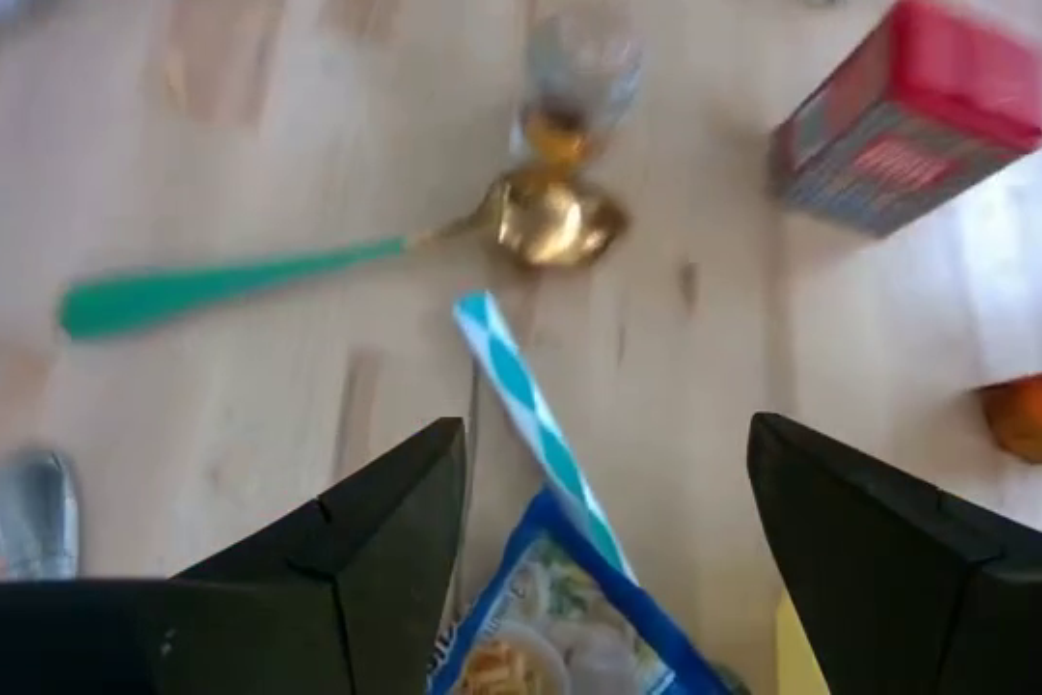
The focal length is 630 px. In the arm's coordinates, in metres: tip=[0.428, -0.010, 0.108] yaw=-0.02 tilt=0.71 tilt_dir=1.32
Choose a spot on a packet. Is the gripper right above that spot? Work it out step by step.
Packet: pixel (562, 634)
Going straight down, the gripper lands at: (531, 497)
Error right in the picture ≈ 0.008 m
Error up in the picture ≈ -0.040 m
Picture right, in the arm's axes = (cos(yaw), sin(yaw)) = (cos(-0.02), sin(-0.02)) = (1.000, -0.020)
Picture up, in the arm's axes = (-sin(yaw), cos(yaw)) = (0.020, 1.000)
Move = error right × picture right + error up × picture up = 0.008 × (1.000, -0.020) + (-0.040) × (0.020, 1.000) = (0.007, -0.040) m
Target = tip + move = (0.428, -0.010) + (0.007, -0.040) = (0.435, -0.050) m
Distance to move = √(0.007² + (-0.040)²) = 0.041 m
Lined up (within 0.02 m)? 0.041 ≥ 0.02, so no
